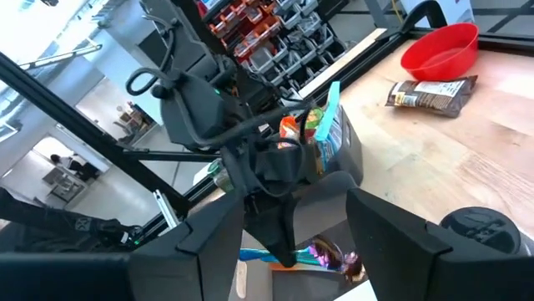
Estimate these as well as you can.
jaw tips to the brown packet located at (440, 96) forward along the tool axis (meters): 0.325
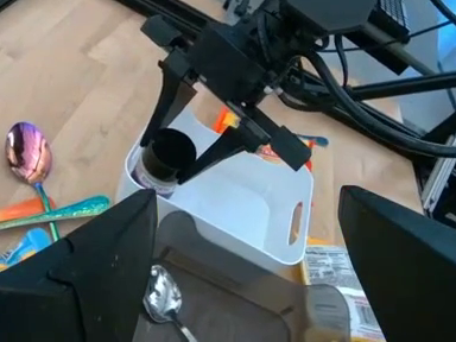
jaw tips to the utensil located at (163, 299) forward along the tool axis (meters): 0.178
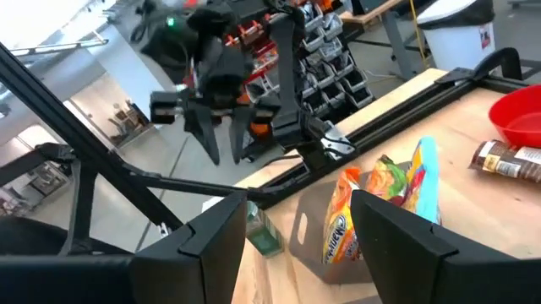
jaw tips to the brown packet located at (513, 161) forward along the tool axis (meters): 0.243
